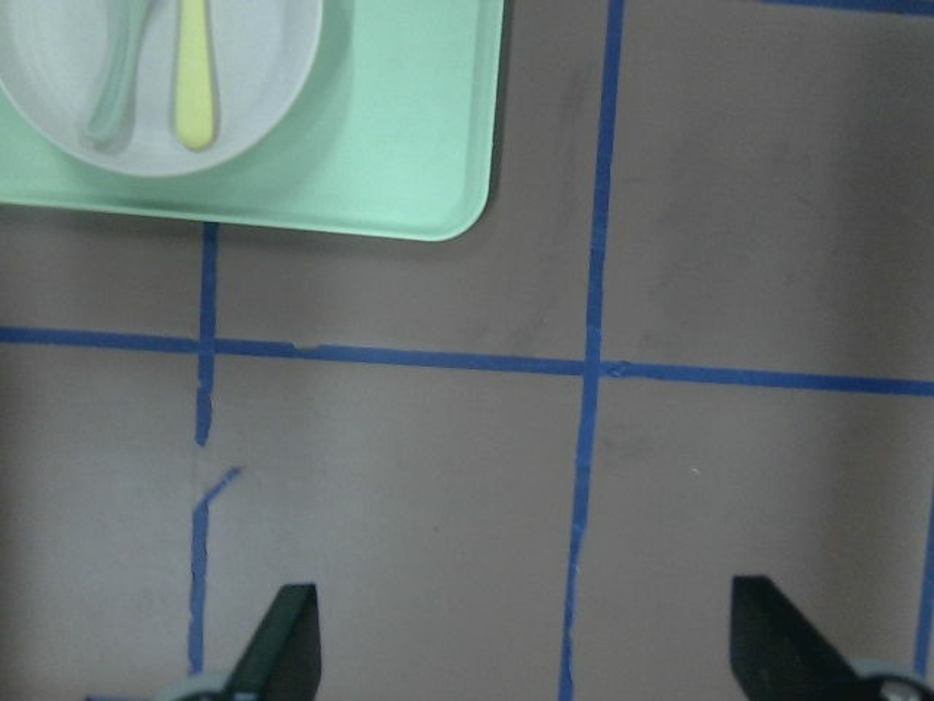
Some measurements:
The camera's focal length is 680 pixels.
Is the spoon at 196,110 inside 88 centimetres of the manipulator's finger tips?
Yes.
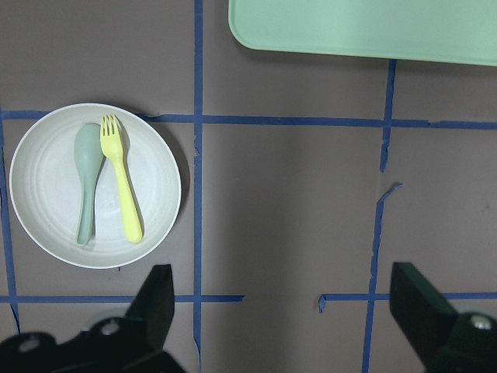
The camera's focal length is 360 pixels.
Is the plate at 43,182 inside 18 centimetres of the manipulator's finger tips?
No.
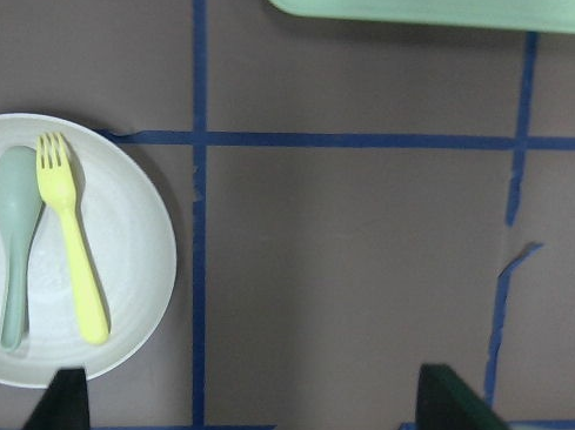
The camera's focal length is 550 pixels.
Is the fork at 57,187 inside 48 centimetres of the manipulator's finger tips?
Yes.
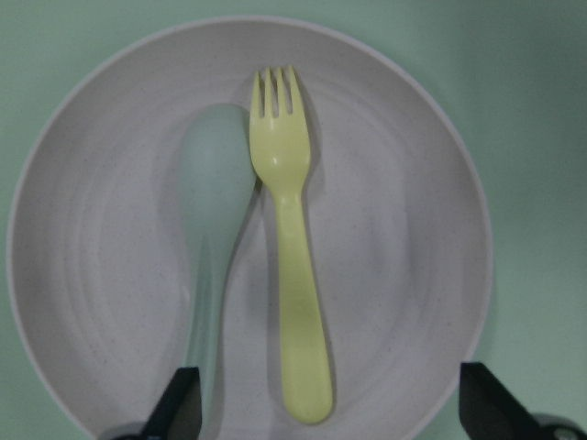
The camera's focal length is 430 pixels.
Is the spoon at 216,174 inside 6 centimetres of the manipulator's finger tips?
No.
